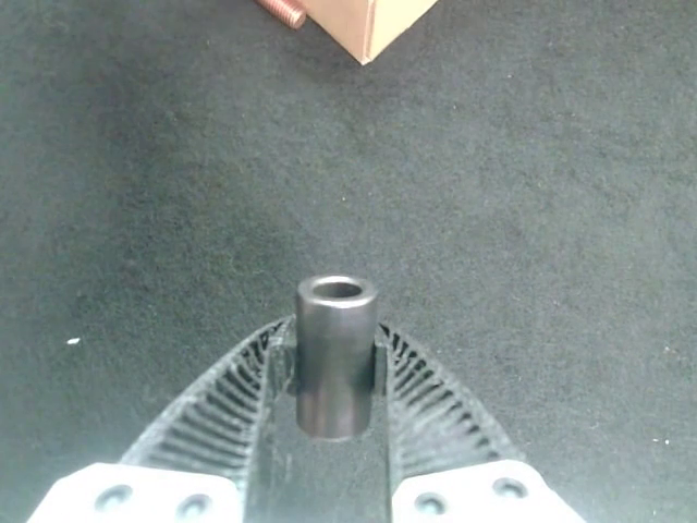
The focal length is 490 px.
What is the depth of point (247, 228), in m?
0.199
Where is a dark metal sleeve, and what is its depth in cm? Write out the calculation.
Position in the image: (334, 354)
Endpoints: (336, 276), (336, 438)
Span in the image = 438 - 276 = 162 px
Physical span ~ 4.0 cm
Distance from the camera = focal length * physical span / span in the image = 490 * 4.0 / 162 = 12.1 cm
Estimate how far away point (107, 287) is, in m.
0.190
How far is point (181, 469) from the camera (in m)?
0.081
